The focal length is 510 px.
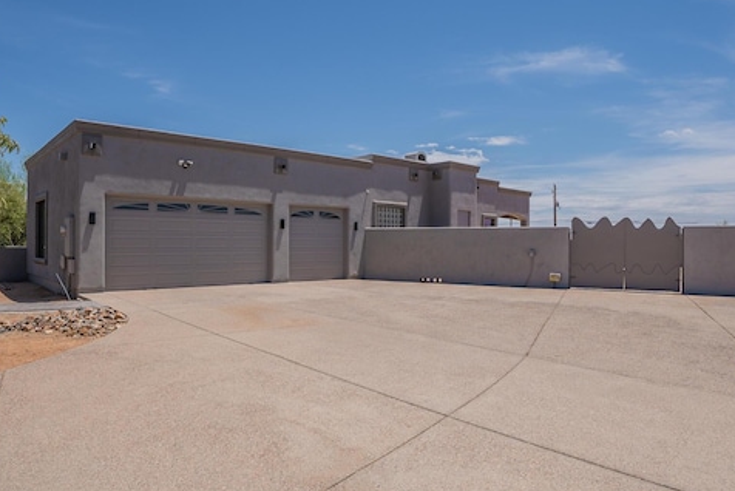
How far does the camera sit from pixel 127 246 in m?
13.8

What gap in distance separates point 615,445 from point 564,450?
0.44 meters

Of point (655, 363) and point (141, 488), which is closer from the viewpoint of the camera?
point (141, 488)

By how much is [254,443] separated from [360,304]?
7927mm

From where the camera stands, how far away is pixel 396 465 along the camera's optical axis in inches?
141

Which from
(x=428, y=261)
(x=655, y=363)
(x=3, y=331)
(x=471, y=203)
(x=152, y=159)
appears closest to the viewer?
(x=655, y=363)

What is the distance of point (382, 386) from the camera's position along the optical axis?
539 centimetres

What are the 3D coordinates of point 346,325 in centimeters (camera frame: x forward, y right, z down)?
(902, -38, 142)

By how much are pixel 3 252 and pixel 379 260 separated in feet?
44.8

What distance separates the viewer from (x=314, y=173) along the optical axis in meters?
17.7

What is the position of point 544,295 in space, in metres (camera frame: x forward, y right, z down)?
(14.15, 4.88, 1.39)

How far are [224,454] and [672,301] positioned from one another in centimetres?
1276

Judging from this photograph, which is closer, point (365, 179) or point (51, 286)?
point (51, 286)

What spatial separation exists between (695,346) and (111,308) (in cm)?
1034

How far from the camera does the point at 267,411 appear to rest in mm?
4596

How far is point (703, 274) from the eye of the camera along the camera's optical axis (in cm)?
1482

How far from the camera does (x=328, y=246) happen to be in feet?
60.7

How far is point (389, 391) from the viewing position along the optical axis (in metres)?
5.24

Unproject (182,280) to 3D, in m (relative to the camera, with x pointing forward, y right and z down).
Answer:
(14.75, -5.43, 1.02)

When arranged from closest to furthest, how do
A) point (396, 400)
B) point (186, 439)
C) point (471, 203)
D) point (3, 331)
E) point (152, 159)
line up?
point (186, 439)
point (396, 400)
point (3, 331)
point (152, 159)
point (471, 203)

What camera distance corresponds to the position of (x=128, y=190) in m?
13.5

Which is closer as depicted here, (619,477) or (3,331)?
(619,477)

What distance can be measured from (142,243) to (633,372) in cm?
1246
